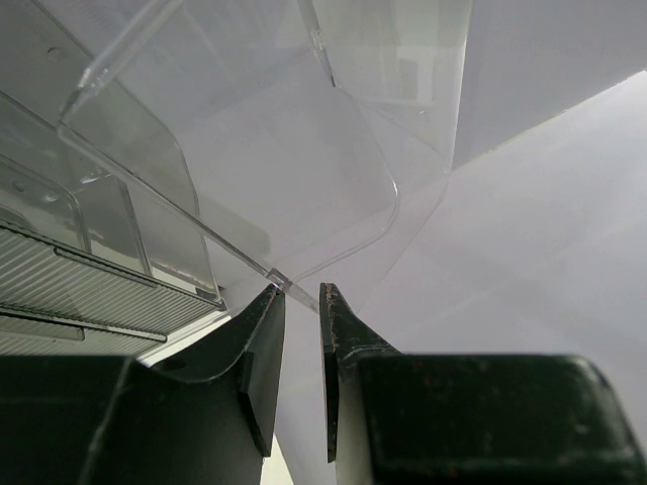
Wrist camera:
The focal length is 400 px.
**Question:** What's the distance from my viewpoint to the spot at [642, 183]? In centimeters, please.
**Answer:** 67.9

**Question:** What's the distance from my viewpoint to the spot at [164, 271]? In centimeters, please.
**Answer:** 58.1

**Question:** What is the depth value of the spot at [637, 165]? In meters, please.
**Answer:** 0.689

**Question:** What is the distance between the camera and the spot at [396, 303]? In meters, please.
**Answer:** 0.742

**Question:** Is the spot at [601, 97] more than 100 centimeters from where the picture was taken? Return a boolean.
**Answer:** false

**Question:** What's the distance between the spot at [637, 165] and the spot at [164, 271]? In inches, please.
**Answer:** 32.1

